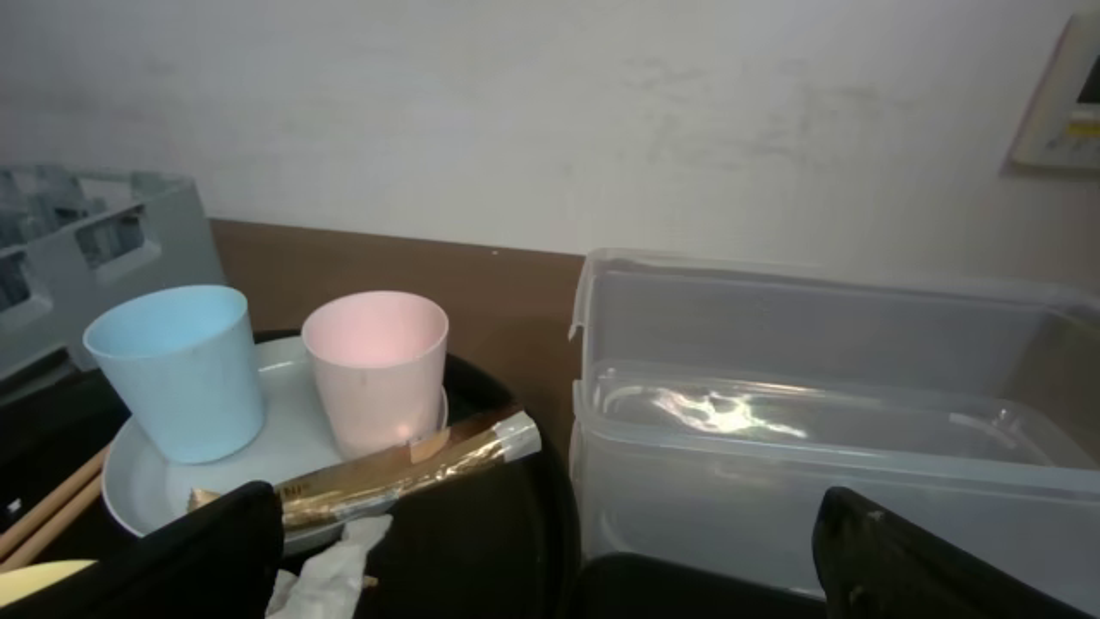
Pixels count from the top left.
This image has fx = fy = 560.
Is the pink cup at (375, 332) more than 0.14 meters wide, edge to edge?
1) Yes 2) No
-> 2) No
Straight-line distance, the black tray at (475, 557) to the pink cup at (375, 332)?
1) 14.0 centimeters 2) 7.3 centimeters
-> 1) 14.0 centimeters
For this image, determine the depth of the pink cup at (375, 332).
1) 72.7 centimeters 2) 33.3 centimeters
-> 2) 33.3 centimeters
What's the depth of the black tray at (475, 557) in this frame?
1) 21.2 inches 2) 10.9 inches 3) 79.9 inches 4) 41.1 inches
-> 2) 10.9 inches
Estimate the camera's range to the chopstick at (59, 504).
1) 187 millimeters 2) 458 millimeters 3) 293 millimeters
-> 3) 293 millimeters
